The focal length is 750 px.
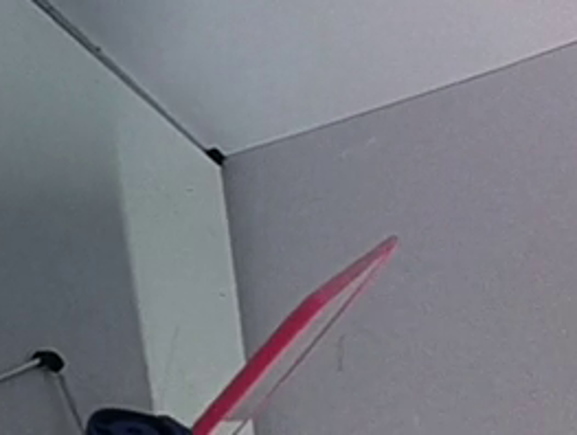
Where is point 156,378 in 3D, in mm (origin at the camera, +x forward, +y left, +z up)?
(668, 117, -149)

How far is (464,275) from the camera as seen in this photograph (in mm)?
881

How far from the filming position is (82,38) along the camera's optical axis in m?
0.742

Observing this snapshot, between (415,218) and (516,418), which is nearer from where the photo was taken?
(516,418)

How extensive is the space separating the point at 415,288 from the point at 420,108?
0.238 m

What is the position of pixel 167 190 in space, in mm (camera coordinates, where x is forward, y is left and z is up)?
(806, 131, 30)

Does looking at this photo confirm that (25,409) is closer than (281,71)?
Yes

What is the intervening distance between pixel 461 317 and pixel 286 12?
15.85 inches

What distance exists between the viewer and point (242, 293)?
95.7 cm

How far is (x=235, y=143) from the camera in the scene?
3.283ft

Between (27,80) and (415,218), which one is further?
(415,218)

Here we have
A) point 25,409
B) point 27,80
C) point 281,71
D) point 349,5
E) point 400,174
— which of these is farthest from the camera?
point 400,174

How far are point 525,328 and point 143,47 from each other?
0.535m

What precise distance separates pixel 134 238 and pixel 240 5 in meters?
0.262

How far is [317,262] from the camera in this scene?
37.02 inches

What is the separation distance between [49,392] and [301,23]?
0.477m

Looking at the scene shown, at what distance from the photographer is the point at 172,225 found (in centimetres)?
79.6

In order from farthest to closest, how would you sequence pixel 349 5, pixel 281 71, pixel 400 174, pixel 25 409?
pixel 400 174 → pixel 281 71 → pixel 349 5 → pixel 25 409

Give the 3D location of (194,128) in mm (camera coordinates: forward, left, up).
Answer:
(946, 120, 114)

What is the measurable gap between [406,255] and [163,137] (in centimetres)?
32.7

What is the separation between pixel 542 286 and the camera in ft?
2.779

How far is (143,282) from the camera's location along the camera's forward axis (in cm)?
69.5

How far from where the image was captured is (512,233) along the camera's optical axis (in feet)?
2.882
